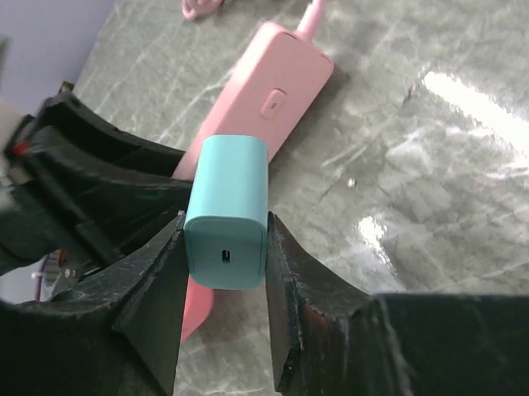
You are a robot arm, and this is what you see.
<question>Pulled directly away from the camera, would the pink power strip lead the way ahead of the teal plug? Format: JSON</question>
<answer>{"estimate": "yes"}</answer>
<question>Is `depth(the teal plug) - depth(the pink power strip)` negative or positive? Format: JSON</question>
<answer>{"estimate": "negative"}</answer>
